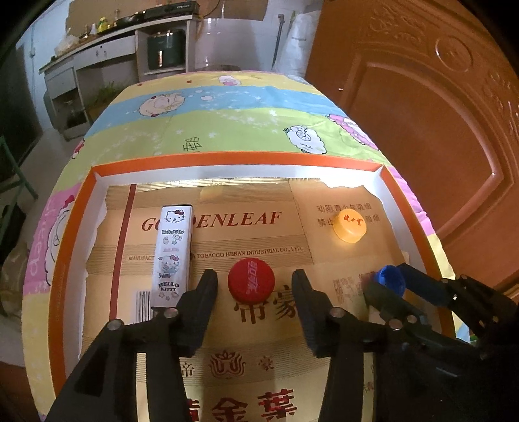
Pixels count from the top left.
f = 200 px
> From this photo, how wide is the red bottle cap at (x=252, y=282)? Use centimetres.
2.9 cm
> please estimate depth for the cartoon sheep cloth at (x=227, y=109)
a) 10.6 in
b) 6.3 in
a
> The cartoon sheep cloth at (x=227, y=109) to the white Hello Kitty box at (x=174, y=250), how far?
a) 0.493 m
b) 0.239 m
b
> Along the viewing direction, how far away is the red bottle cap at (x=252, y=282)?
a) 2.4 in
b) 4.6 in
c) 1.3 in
b
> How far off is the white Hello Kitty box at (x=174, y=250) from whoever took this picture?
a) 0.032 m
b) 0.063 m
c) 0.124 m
c
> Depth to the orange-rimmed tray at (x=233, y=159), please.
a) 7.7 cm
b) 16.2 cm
b
